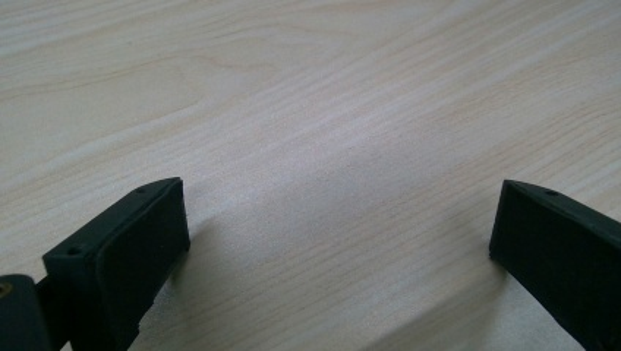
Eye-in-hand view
<question>Looking at this photo, what's the depth of pixel (552,215) in centimetres? Roughly is fine. Return JSON.</question>
<answer>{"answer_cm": 6}</answer>
<question>Now find how far pixel (270,66) is from pixel (214,69). Use centimetres. Roughly is fine. Return JSON.</question>
<answer>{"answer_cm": 2}</answer>
<question>Pixel (396,209) and pixel (380,41): which of them is farther from the lens? Return JSON.</question>
<answer>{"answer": "pixel (380,41)"}</answer>
<question>Of pixel (375,243) and pixel (136,110), which is a longer way from the camera? Return JSON.</question>
<answer>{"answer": "pixel (136,110)"}</answer>
